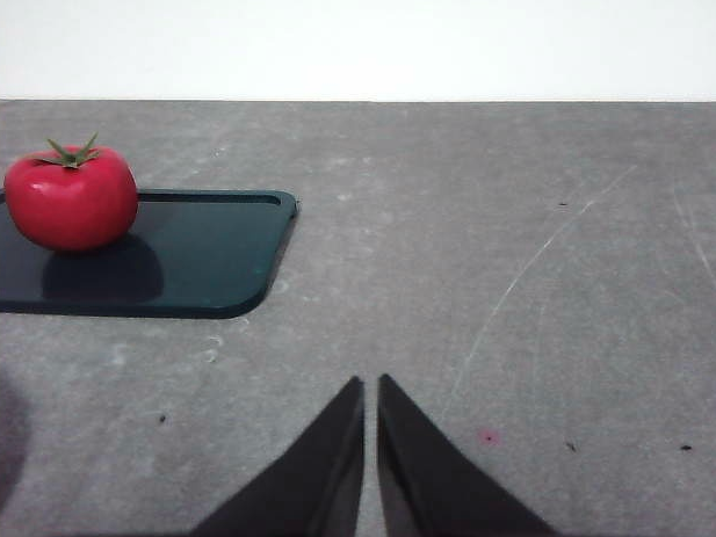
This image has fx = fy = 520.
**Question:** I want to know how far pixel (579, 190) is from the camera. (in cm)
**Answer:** That's 45.6 cm.

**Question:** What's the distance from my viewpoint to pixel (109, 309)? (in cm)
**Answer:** The camera is 32.7 cm from pixel (109, 309).

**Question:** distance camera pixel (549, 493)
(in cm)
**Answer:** 22.2 cm from the camera.

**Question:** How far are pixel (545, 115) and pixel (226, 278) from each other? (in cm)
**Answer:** Just about 45.6 cm.

